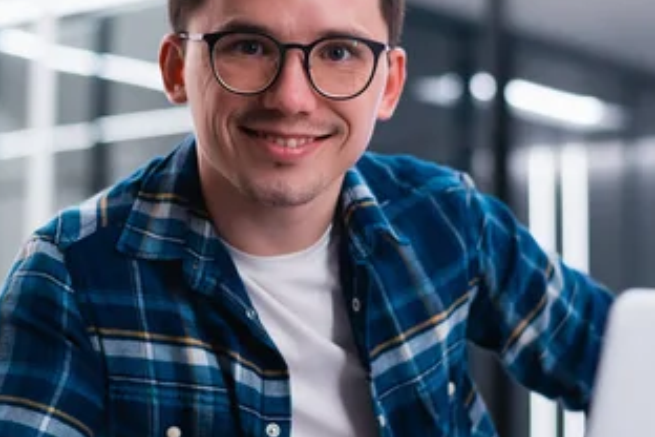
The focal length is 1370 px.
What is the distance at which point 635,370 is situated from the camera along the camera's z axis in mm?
1010

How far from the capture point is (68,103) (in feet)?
17.7

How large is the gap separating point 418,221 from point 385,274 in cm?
11

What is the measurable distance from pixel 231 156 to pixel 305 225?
6.2 inches

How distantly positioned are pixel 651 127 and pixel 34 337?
3683mm

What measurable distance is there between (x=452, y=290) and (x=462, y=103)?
11.6 feet

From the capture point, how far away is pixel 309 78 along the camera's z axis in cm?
139

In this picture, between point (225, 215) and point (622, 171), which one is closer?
point (225, 215)

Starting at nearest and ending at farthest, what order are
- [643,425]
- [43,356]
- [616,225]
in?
[643,425] < [43,356] < [616,225]

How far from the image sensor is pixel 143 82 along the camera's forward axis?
5.49 meters

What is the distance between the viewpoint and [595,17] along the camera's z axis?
4895mm

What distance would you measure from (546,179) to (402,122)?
0.61 metres

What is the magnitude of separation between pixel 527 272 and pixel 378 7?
40 centimetres

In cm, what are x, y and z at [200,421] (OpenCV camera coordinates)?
(-13, 21, 142)

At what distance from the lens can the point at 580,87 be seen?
4.92 m

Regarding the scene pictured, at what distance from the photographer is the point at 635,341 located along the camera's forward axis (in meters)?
1.02

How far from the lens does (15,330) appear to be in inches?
53.1

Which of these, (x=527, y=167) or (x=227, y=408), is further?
(x=527, y=167)

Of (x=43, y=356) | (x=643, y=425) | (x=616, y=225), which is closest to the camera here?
(x=643, y=425)

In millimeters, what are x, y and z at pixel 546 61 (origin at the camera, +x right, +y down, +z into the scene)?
(792, -565, 4976)

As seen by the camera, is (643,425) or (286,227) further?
(286,227)

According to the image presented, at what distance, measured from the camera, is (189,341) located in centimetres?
143

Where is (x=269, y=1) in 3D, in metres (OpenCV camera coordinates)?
(-0.06, -0.22, 1.39)
